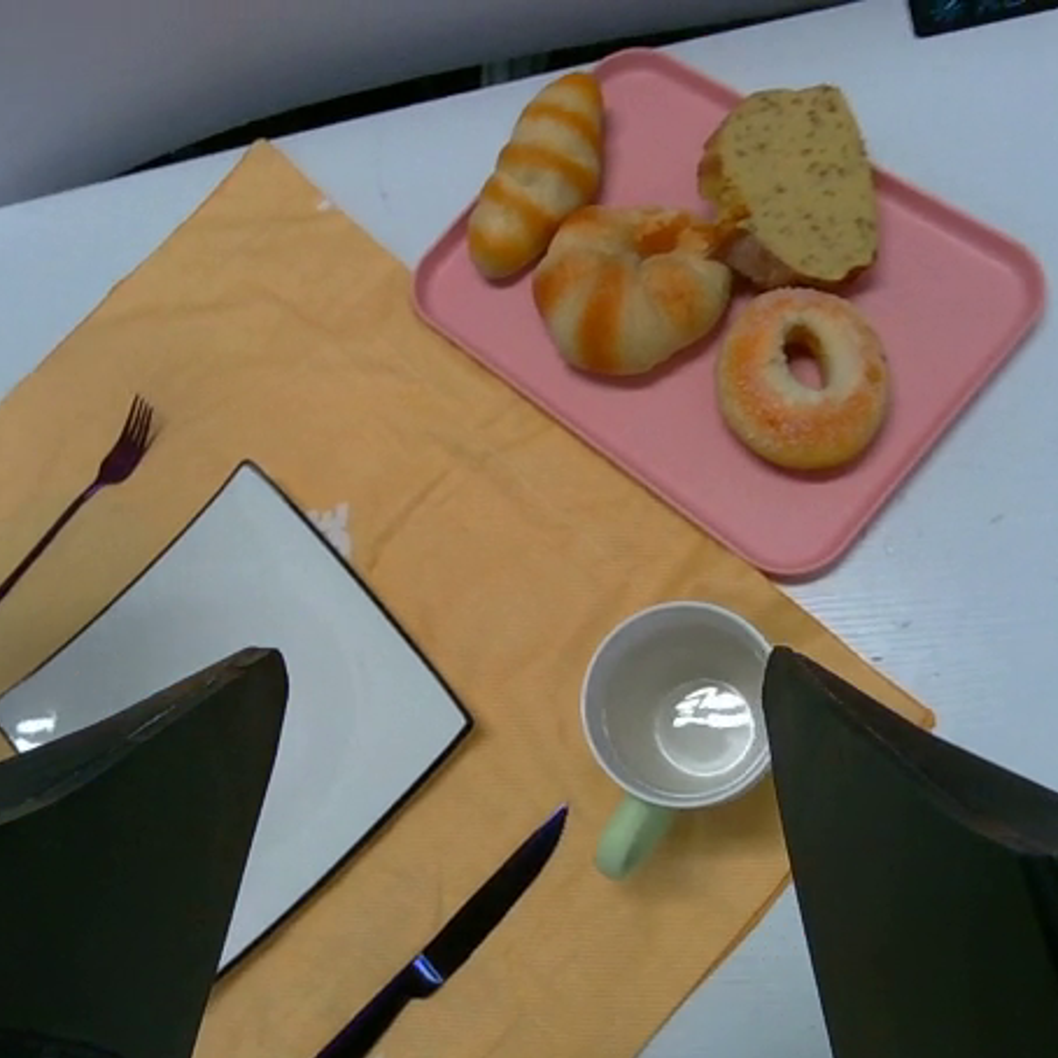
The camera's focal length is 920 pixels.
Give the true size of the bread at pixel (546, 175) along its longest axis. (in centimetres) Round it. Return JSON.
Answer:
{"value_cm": 13}
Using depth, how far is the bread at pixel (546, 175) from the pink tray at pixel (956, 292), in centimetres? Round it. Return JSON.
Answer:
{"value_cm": 23}
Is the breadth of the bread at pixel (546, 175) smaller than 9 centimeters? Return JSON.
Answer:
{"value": true}
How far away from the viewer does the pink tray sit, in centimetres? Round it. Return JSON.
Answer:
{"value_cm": 48}
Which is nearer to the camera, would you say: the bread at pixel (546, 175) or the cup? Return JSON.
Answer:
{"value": "cup"}
